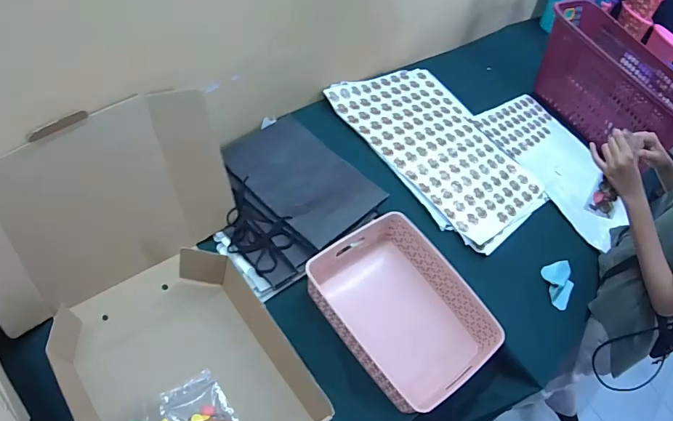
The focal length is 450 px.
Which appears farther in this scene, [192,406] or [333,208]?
[333,208]

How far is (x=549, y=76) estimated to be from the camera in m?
1.282

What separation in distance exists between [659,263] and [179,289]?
0.887m

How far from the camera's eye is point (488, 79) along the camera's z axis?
1361 millimetres

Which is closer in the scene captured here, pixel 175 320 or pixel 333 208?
pixel 175 320

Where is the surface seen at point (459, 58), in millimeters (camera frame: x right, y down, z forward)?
(424, -506, 1401)

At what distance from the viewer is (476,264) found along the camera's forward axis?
867mm

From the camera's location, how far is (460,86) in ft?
4.212

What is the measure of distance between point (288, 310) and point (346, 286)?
123 millimetres

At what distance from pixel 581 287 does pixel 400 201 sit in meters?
0.473

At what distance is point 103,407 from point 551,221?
3.419 feet

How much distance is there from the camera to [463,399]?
0.724 m

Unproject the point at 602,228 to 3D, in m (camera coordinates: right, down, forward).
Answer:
(0.704, 0.038, 1.019)

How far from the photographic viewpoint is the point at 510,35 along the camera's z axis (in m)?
1.616

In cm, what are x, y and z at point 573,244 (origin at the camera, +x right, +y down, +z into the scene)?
(58.0, 7.5, 97.1)

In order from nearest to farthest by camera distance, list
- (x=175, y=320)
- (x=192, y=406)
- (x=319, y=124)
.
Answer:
(x=192, y=406) → (x=175, y=320) → (x=319, y=124)

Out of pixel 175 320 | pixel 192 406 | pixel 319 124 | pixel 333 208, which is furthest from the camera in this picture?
pixel 319 124

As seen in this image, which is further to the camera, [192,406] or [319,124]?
[319,124]

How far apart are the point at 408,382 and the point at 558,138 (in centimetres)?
93.4

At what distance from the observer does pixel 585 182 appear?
3.751 feet

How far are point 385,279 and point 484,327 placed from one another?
0.703 feet

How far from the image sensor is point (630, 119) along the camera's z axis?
1.116 metres

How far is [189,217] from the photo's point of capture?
76.4 centimetres
